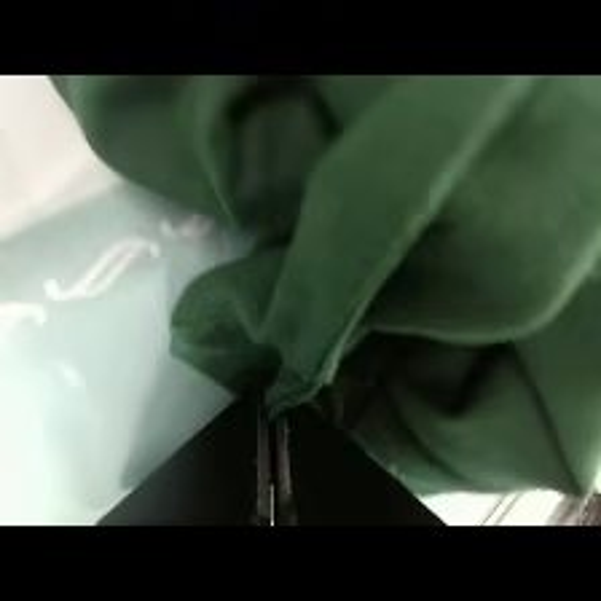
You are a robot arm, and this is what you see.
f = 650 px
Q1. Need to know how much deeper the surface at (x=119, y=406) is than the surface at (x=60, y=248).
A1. 2.6 centimeters.

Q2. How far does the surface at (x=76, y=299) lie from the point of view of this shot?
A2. 17.0 centimeters.

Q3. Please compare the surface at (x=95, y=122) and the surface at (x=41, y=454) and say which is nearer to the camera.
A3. The surface at (x=95, y=122).

